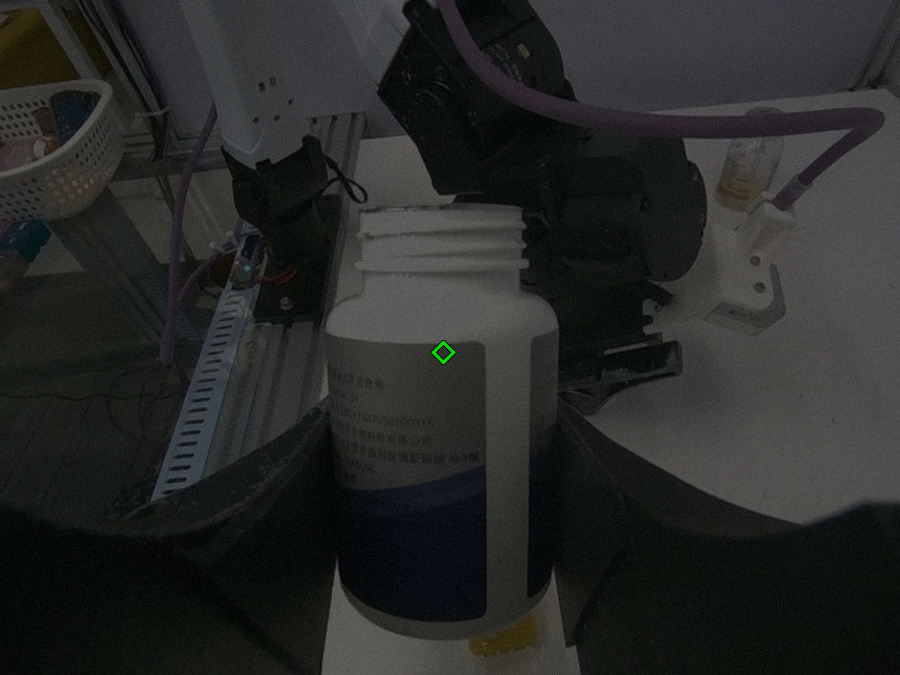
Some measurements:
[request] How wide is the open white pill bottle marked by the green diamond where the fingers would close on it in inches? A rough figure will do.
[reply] roughly 2 inches
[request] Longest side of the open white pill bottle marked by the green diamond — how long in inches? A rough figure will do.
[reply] roughly 3 inches
